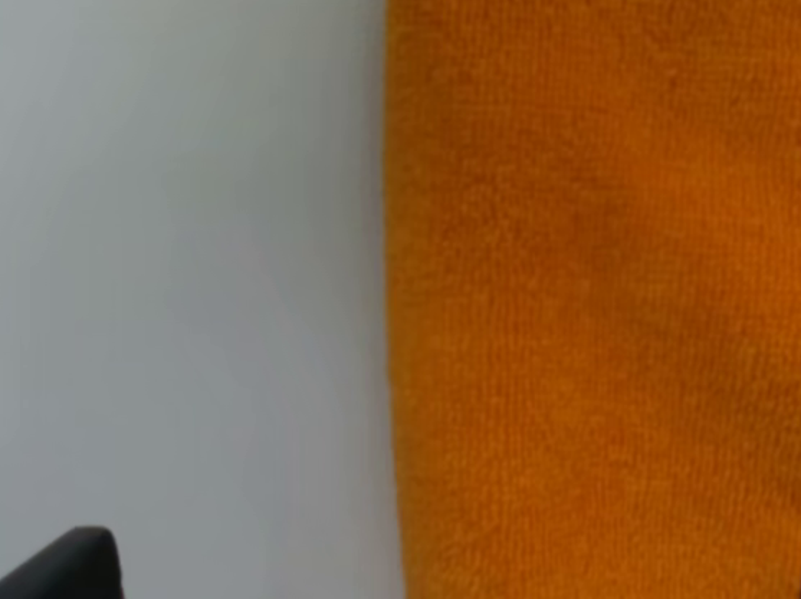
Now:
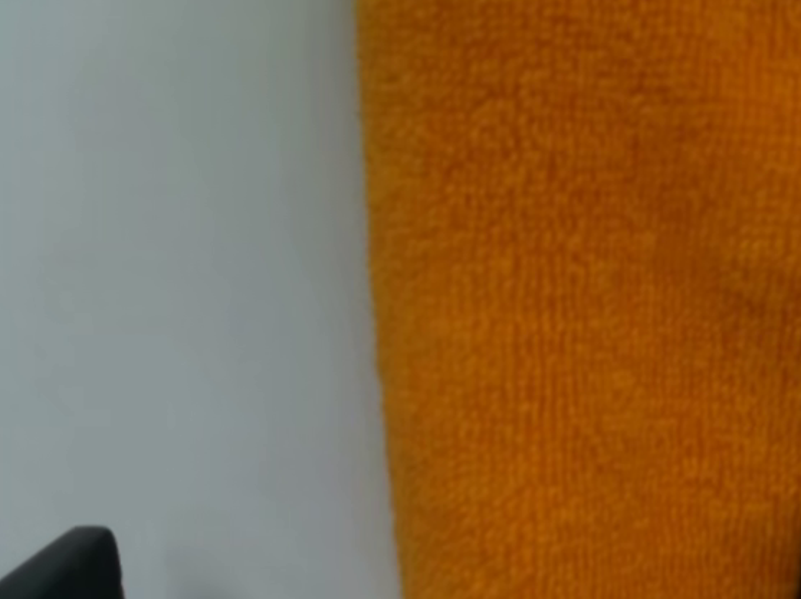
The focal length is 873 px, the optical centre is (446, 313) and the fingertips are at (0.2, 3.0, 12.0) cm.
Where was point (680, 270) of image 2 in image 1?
[608, 306]
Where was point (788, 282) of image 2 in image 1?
[682, 314]
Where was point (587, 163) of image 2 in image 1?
[542, 228]
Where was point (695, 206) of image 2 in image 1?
[616, 260]
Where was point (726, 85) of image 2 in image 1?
[636, 177]
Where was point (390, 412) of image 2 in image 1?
[396, 406]
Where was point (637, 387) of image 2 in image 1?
[576, 391]
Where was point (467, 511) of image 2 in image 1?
[451, 477]
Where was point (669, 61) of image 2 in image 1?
[597, 160]
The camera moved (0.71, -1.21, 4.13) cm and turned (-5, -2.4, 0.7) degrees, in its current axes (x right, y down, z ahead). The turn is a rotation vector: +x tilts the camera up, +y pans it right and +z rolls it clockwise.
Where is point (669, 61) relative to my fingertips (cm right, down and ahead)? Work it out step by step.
Same point in image 1: (597, 160)
Lens distortion: too large to triangulate
Depth by eye ~ 10.5 cm
Right of the camera = (x - centre x) * depth / focal length = (669 - 446) * 10.5 / 873 = 2.7 cm
Down from the camera = (y - centre y) * depth / focal length = (61 - 313) * 10.5 / 873 = -3.0 cm
From the fingertips = (right, down, depth) - fingertips = (2.7, -3.0, 10.5) - (0.2, 3.0, 12.0) = (2.5, -6.0, -1.5) cm
Between the fingers? no
